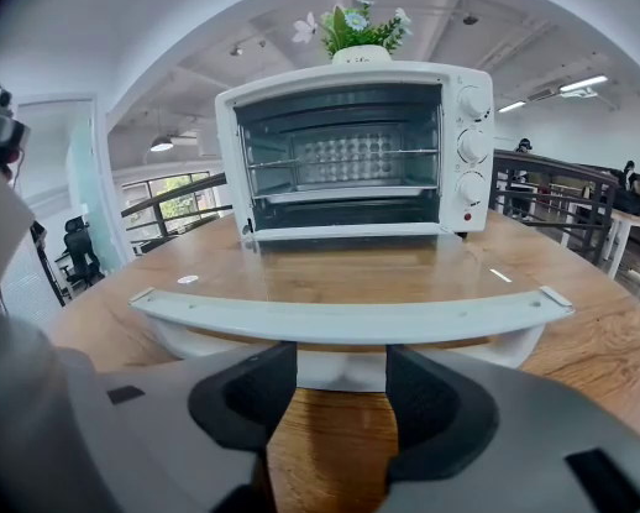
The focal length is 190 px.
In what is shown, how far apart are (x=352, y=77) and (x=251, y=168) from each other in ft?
0.70

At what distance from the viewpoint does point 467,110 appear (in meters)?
0.17

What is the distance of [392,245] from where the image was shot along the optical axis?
11.27 inches

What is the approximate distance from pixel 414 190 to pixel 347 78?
0.20 m

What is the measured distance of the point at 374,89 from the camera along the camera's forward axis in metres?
0.21

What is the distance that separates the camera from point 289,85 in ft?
0.70

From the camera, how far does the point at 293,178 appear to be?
50.0cm

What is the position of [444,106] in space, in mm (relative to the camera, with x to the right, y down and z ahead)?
(171, -215, 186)

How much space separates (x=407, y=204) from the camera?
31.0 cm

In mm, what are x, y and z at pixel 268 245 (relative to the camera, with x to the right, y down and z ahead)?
(-95, -20, 346)

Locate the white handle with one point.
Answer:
(345,318)

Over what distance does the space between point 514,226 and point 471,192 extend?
25.1 centimetres

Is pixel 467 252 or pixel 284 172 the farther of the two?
pixel 284 172

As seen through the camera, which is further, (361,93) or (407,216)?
(407,216)

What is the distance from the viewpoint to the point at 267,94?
8.90 inches

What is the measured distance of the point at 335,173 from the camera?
48.3 cm

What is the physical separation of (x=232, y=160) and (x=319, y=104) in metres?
0.17

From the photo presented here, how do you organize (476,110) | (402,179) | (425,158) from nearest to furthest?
(476,110), (425,158), (402,179)
